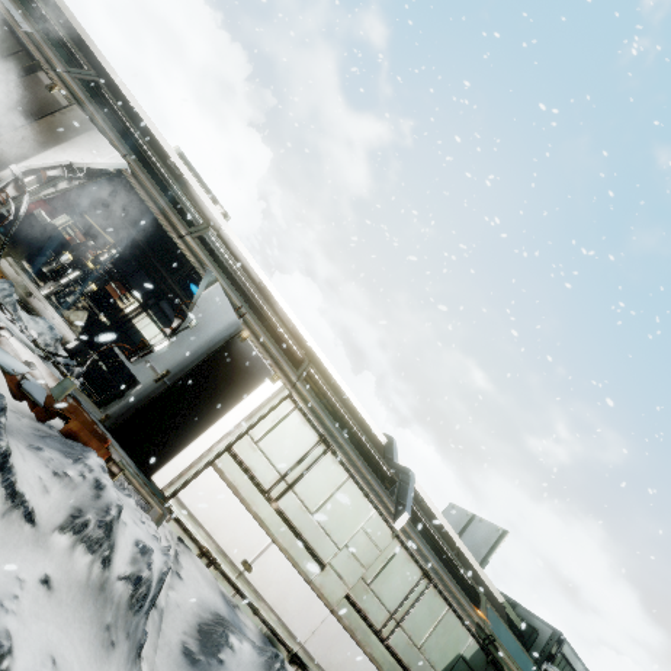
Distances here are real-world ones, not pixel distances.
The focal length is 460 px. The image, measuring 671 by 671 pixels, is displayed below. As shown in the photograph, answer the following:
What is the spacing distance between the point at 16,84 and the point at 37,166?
176 centimetres

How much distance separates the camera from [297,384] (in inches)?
379

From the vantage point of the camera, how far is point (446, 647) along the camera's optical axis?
10.1 metres

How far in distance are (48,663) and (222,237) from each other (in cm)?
884

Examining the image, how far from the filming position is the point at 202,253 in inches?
357

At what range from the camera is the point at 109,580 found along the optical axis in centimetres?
485

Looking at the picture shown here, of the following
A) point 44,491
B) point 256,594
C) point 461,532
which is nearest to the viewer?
point 44,491

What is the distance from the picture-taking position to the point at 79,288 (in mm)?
13878

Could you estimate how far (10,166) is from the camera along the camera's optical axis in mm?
6986

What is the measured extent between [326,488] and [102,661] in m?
5.10

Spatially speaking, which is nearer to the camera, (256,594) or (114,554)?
(114,554)

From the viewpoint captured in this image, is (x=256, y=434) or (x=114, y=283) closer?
(x=256, y=434)

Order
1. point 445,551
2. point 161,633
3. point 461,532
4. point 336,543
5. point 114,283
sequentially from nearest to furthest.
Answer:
point 161,633, point 336,543, point 445,551, point 114,283, point 461,532

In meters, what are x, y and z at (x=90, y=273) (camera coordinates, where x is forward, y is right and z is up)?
(14.39, -7.45, 1.96)

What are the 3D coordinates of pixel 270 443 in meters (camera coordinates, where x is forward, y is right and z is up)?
(8.88, -1.17, -1.93)

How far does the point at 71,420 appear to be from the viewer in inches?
250

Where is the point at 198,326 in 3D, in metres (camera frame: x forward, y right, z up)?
(8.04, -2.32, 0.21)

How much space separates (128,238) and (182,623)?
11681 mm

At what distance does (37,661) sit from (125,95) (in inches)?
443

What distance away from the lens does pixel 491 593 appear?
14047 millimetres

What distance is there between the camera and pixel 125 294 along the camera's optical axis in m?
15.8

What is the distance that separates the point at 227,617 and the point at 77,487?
388cm

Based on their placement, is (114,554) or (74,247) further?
(74,247)
